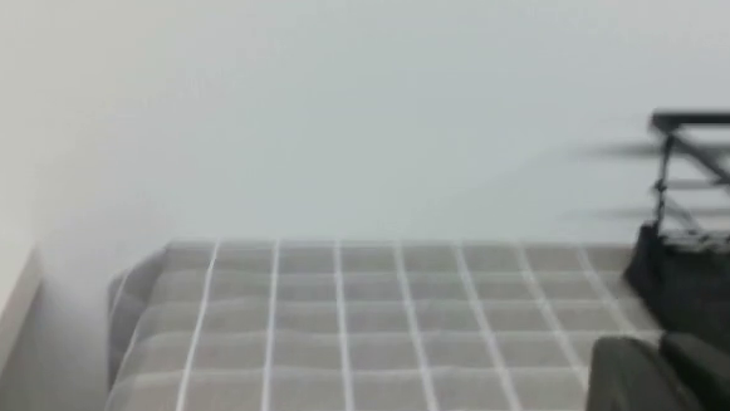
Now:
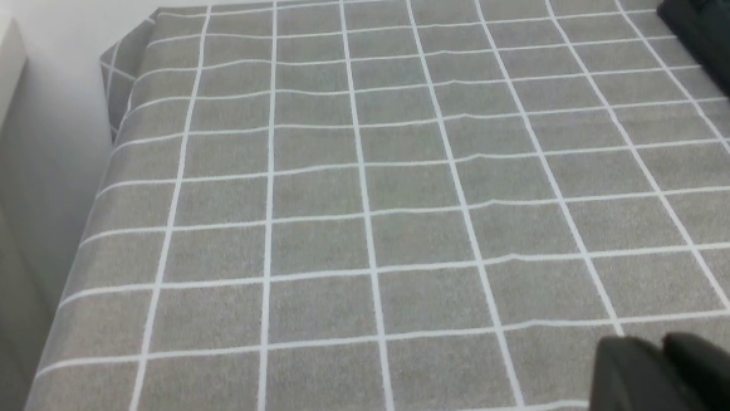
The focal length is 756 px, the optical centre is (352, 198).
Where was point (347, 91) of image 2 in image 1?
[340, 335]
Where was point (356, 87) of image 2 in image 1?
[348, 331]
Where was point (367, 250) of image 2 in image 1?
out of view
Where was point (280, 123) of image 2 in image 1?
[276, 365]
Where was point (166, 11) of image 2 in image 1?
[177, 244]
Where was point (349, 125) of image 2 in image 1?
[341, 370]
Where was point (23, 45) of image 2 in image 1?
[40, 267]
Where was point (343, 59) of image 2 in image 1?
[337, 303]
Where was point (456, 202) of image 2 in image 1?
out of view
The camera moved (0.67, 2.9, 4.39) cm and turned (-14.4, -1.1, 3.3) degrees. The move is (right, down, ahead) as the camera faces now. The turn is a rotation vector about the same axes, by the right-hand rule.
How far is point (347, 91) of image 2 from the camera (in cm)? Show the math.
Match in image 1: (340, 335)
Lens distortion: small
With the camera's turn undone = (340, 335) rotated by (14.4, 1.1, -3.3) degrees = (357, 144)
Parallax in y = 144 - 91 = 53 px
Pixels from centre = 144 - 198 = -54 px
Depth = (focal length * move down - pixels from centre * move ahead) / parallax = (756 * 2.9 - (-54) * 4.39) / 53 = (2192.4 - (-237.06)) / 53 = 2429.46 / 53 = 45.8 cm
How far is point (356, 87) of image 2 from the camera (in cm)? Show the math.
Match in image 1: (348, 331)
Lens distortion: small
With the camera's turn undone = (348, 331) rotated by (14.4, 1.1, -3.3) degrees = (365, 139)
Parallax in y = 139 - 87 = 52 px
Pixels from centre = 139 - 198 = -59 px
Depth = (focal length * move down - pixels from centre * move ahead) / parallax = (756 * 2.9 - (-59) * 4.39) / 52 = (2192.4 - (-259.01)) / 52 = 2451.41 / 52 = 47.1 cm
